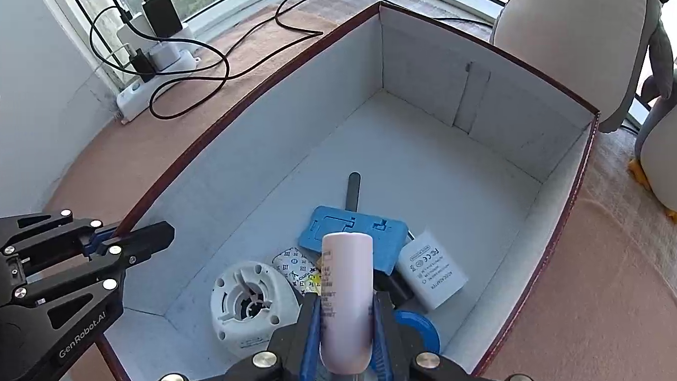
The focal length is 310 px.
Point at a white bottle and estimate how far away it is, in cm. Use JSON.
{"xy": [345, 347], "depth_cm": 10.5}
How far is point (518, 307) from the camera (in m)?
0.11
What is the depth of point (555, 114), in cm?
17.3
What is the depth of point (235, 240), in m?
0.24
